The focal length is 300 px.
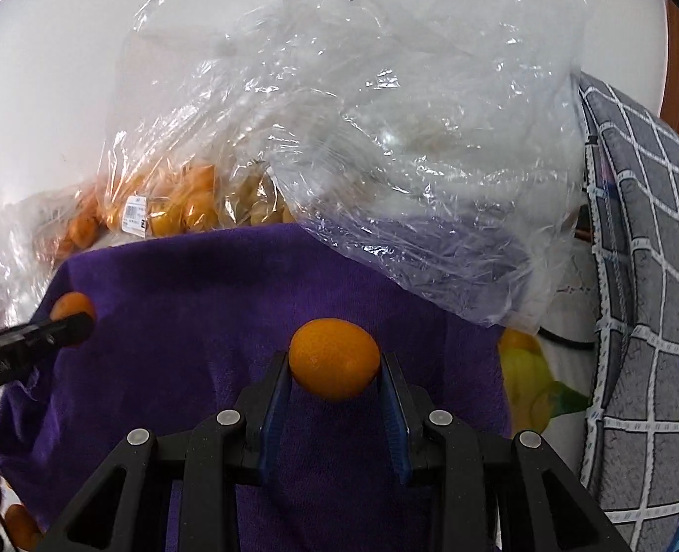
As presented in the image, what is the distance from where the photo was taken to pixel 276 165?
18.7 centimetres

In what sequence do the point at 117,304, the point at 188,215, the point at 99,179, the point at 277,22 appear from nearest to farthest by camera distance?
the point at 277,22 < the point at 117,304 < the point at 188,215 < the point at 99,179

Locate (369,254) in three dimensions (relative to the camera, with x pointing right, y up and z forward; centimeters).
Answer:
(1.4, 1.0, 13.9)

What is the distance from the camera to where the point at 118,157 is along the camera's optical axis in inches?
9.68

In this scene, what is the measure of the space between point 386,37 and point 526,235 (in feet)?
0.396

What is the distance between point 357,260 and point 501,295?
6.6cm

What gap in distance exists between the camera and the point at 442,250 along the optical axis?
12.8 cm

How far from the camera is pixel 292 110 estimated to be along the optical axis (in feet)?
0.569

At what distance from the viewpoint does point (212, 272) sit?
0.581 ft

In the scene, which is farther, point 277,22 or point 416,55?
point 277,22

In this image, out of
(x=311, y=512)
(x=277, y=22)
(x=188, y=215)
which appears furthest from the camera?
(x=188, y=215)

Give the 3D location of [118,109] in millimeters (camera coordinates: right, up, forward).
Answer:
(-228, 174, 217)

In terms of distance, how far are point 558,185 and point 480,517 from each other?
0.134 m

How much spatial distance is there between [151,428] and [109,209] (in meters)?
0.262

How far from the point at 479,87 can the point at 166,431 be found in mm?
230

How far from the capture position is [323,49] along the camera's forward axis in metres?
0.145

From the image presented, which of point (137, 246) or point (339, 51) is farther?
point (137, 246)

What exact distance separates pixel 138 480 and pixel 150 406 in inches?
4.48

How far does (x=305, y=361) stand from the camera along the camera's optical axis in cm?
10.4

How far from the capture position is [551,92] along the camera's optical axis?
0.086 meters

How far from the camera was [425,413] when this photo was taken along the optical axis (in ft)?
0.261

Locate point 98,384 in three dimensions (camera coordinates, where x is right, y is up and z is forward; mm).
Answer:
(-166, -74, 150)

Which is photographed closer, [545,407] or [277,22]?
[545,407]
